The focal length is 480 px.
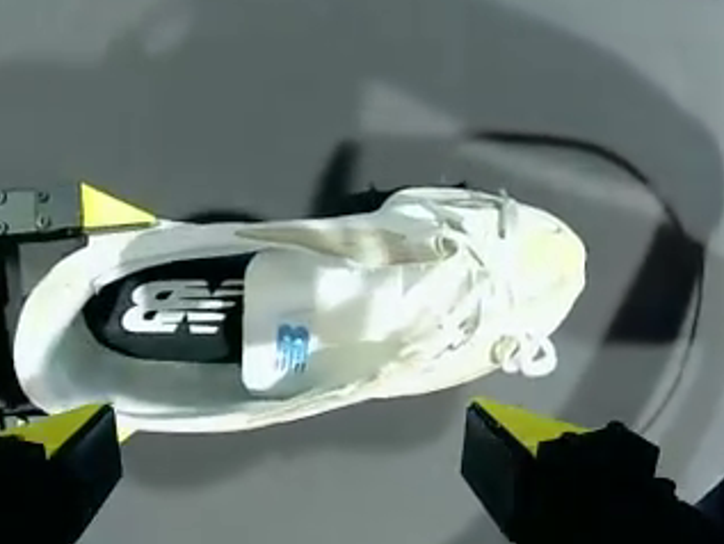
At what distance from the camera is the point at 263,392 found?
18.7 centimetres

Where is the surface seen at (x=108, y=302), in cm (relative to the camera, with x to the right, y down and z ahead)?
(-11.3, 1.5, 19.7)

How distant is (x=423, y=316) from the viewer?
20.3 centimetres

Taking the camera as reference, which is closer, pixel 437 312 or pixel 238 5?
pixel 437 312

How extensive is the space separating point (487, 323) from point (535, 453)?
134 mm

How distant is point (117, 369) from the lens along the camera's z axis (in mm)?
190

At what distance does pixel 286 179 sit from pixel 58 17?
0.546 feet

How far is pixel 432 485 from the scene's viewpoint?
0.309m

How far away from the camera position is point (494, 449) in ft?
0.328

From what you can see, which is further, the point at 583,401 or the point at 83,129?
the point at 583,401

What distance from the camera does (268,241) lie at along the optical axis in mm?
167

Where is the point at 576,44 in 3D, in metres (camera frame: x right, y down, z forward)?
(0.171, -0.168, 0.317)

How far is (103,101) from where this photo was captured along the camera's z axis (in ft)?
0.731

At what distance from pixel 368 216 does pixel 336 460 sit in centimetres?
15.8

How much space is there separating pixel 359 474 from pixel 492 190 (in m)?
0.197

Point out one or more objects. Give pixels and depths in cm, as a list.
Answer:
- sneaker [304, 309]: 18.8 cm

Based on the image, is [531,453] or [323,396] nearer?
[531,453]

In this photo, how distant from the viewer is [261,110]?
0.823 ft
